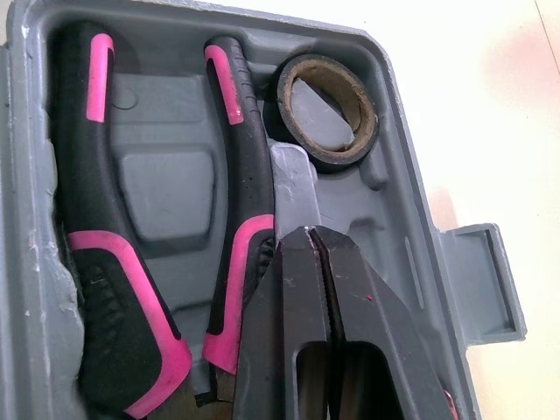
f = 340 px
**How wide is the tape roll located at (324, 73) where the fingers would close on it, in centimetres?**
approx. 4 centimetres

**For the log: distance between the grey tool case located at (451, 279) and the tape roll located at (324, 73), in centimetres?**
approx. 8 centimetres

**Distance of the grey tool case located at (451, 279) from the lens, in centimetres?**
approx. 11 centimetres

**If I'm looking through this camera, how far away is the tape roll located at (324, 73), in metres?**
approx. 0.12 metres

